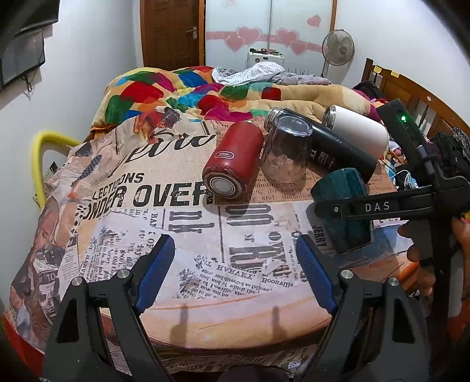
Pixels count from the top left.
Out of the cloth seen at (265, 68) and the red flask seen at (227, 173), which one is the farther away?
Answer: the cloth
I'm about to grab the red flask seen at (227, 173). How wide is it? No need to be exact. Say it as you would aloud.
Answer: fifty-seven millimetres
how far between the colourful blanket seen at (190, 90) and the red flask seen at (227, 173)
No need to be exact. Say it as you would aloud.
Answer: seven hundred fifty-four millimetres
